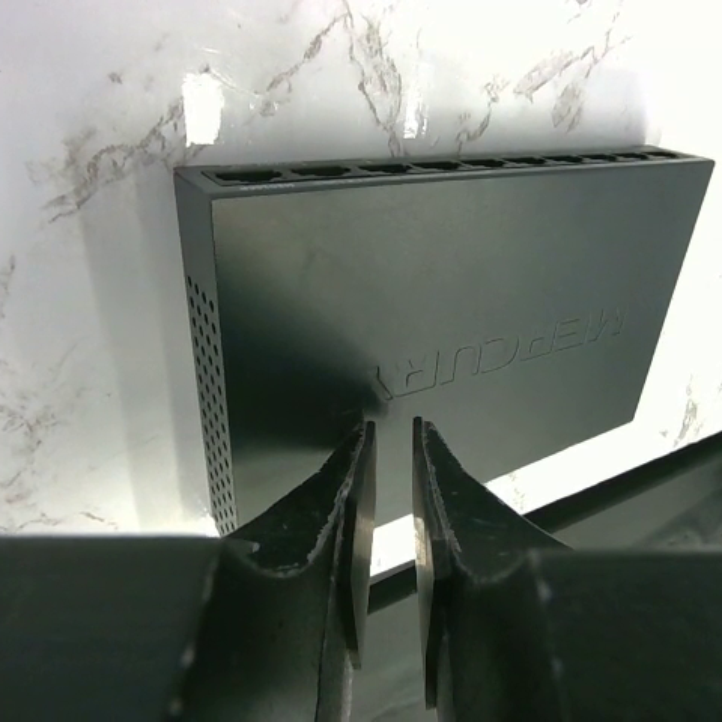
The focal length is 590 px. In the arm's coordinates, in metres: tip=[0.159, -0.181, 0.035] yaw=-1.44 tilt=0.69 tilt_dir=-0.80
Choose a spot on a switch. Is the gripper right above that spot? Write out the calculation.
Switch: pixel (432, 301)
Spot straight below the gripper: (380, 429)
Offset right in the image ≈ 0.014 m
Offset up in the image ≈ 0.033 m
Image right, in the arm's axes = (cos(yaw), sin(yaw)) = (cos(-1.44), sin(-1.44)) = (0.130, -0.991)
Image up, in the arm's axes = (-sin(yaw), cos(yaw)) = (0.991, 0.130)
Move = offset right · image right + offset up · image up = 0.014 · (0.130, -0.991) + 0.033 · (0.991, 0.130) = (0.035, -0.010) m
Goal = tip + move = (0.159, -0.181) + (0.035, -0.010) = (0.194, -0.191) m
Length of the move = √(0.035² + (-0.010)²) = 0.036 m
Lined up (within 0.02 m)? 0.036 ≥ 0.02, so no
